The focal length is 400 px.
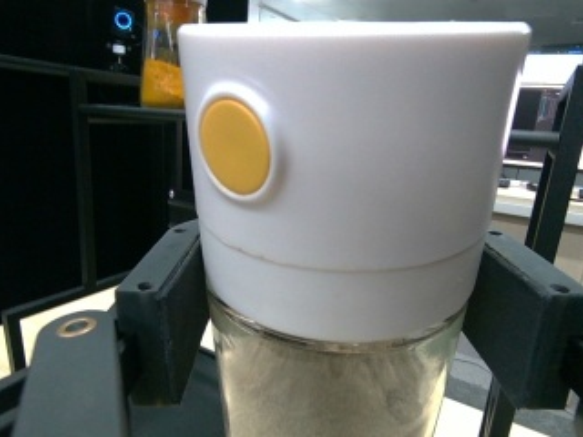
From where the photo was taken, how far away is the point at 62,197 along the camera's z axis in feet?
4.309

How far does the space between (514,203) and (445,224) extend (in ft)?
4.477

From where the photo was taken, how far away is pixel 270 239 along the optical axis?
6.7cm

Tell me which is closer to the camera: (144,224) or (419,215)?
(419,215)

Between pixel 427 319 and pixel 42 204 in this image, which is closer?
pixel 427 319

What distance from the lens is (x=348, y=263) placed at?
0.065 m

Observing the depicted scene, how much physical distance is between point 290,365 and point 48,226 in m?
1.444

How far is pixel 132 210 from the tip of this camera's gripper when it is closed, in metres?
1.579

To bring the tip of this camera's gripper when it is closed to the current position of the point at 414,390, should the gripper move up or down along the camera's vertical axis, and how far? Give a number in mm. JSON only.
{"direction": "down", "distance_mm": 28}

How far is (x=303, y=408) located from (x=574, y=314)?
2.12 inches

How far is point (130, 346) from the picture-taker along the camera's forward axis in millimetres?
73

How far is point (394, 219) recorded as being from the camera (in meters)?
0.063

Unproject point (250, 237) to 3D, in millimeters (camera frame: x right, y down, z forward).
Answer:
(-7, 3, 69)

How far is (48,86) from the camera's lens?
3.985 feet

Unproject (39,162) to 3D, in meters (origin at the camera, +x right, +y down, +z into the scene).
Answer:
(-0.781, -0.172, 1.228)

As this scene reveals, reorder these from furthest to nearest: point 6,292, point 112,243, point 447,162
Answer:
point 112,243 → point 6,292 → point 447,162

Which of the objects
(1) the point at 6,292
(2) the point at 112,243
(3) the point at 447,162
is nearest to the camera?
(3) the point at 447,162

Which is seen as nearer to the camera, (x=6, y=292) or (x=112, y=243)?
(x=6, y=292)

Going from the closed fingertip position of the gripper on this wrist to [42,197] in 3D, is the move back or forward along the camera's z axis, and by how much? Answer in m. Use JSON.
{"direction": "forward", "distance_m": 1.143}

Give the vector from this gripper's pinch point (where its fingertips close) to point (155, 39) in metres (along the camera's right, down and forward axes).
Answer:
(-0.118, -0.151, 0.205)

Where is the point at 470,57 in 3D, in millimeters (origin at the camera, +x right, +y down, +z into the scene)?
(26, -23, 56)

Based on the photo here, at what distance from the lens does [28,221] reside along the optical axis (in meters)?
1.224

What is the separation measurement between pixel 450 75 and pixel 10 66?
137.1cm

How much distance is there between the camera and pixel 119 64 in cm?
140.8

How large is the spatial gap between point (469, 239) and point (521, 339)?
24 mm

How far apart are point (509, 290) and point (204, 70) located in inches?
2.86

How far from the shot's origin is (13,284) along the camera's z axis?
1.217m
